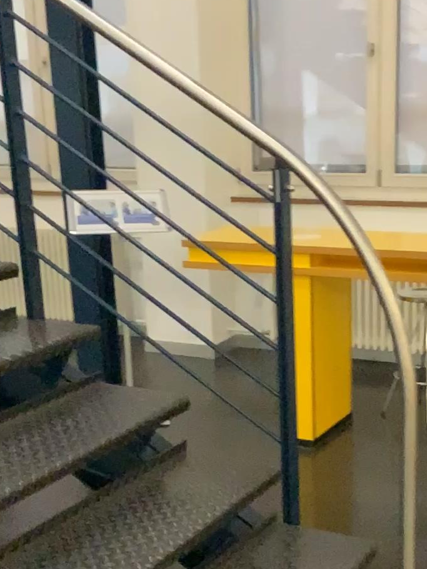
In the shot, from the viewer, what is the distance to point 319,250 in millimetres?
4237

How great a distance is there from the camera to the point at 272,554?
2577 millimetres

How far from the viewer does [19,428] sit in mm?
2548

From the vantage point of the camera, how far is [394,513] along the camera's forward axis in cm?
349

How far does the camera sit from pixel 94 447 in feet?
8.35

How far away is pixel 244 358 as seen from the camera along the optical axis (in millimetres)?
2828
